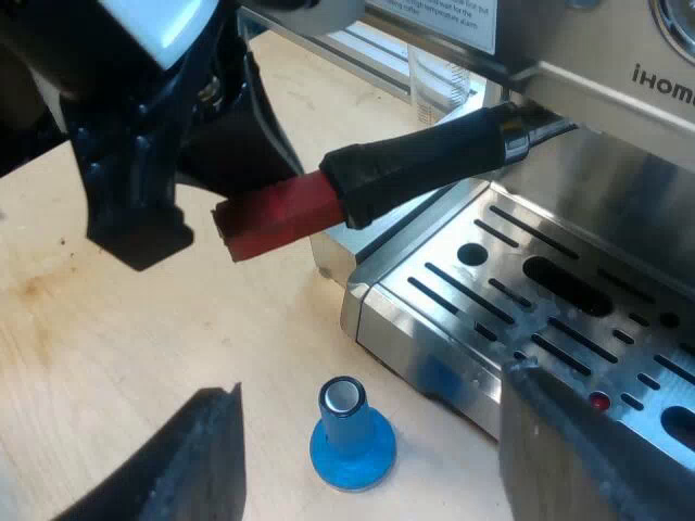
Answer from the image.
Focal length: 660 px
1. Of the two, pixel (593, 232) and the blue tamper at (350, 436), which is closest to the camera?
the blue tamper at (350, 436)
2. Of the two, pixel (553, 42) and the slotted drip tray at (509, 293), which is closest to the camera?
pixel (553, 42)
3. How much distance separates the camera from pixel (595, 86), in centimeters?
Roughly 20.9 centimeters from the viewpoint.
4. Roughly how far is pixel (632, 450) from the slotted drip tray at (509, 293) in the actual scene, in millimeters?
My estimate is 312 millimeters.
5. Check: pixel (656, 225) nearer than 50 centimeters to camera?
yes
